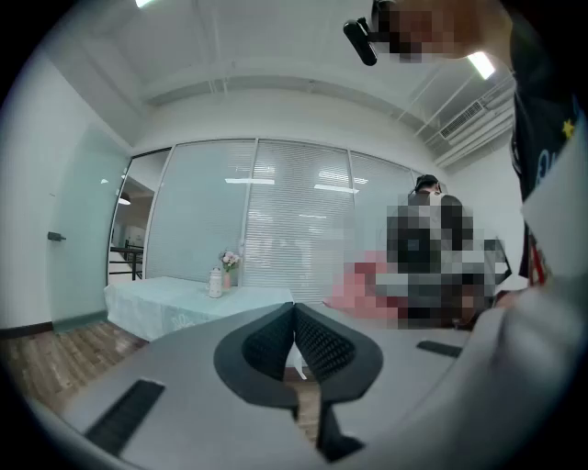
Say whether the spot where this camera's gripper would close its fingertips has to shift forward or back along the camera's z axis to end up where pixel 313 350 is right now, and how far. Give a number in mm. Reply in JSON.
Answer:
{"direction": "back", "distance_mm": 34}

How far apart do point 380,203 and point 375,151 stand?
76.7 centimetres

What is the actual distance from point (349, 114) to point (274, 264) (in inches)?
93.05

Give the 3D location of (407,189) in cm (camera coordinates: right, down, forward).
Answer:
(154.7, -62.2, 153.3)

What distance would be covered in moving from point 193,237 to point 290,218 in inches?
37.79

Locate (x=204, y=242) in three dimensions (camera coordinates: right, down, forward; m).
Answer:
(-0.839, 0.074, 1.165)

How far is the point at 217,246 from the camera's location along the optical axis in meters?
1.175

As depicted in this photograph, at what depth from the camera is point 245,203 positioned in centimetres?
125.1

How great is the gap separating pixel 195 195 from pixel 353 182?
66.58 inches

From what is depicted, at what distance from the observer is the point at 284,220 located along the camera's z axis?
1.279 m

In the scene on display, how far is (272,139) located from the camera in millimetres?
1385

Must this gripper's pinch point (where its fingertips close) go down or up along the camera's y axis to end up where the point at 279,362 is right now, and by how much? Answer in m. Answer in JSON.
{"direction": "down", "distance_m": 0.038}

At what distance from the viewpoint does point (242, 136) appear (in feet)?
4.436

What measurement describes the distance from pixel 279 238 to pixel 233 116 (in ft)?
5.663

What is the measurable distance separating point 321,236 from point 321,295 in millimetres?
553

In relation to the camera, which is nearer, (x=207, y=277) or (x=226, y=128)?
(x=207, y=277)

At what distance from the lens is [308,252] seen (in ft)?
4.131

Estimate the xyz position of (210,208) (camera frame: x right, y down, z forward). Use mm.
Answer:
(-808, -255, 1217)

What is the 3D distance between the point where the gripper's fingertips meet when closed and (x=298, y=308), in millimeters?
15

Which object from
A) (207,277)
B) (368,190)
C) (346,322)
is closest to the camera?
(346,322)

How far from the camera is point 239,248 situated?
119.1cm

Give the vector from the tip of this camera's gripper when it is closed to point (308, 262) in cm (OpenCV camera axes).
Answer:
(12.1, 20.4, 113.6)

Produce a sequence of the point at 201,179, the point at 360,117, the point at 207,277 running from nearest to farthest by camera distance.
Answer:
the point at 207,277 → the point at 201,179 → the point at 360,117

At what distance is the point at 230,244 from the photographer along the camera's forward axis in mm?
1191

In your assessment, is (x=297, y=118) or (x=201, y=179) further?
(x=297, y=118)

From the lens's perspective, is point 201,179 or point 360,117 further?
point 360,117

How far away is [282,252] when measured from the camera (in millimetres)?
1235
